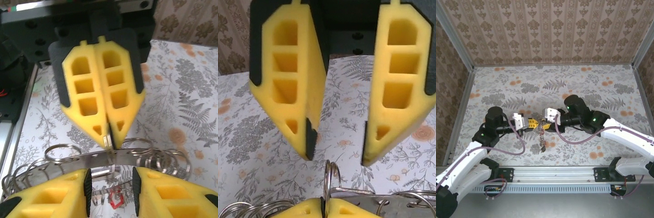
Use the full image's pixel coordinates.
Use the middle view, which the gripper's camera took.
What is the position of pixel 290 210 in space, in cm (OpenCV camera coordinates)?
(-1.2, 3.4, 7.8)

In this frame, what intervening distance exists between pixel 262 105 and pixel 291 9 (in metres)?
0.041

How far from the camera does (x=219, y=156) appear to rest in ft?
1.580

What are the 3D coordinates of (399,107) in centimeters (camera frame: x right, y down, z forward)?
(3.1, -0.1, 10.4)

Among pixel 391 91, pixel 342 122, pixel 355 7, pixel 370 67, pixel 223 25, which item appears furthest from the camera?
pixel 223 25

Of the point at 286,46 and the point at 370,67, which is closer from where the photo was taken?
the point at 286,46

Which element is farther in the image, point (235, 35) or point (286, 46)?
point (235, 35)

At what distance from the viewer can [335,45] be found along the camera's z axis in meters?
0.151

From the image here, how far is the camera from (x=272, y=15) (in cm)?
10.1

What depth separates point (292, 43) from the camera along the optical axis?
11.0cm

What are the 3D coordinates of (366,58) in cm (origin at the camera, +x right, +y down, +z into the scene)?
(11.1, -14.2, 68.9)

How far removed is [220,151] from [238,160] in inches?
2.50

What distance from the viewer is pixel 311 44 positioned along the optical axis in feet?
0.345

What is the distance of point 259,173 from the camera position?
0.419 meters

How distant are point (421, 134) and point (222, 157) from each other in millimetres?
385

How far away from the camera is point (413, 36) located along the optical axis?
9.4 cm

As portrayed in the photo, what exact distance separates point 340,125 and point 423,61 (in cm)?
39.2

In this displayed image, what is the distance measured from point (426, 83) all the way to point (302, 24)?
54 millimetres

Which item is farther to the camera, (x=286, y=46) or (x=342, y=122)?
(x=342, y=122)

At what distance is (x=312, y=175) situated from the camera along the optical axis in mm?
391

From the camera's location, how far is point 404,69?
98 mm

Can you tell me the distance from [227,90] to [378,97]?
0.711 m

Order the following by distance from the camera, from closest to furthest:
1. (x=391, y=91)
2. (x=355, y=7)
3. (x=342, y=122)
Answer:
1. (x=391, y=91)
2. (x=355, y=7)
3. (x=342, y=122)
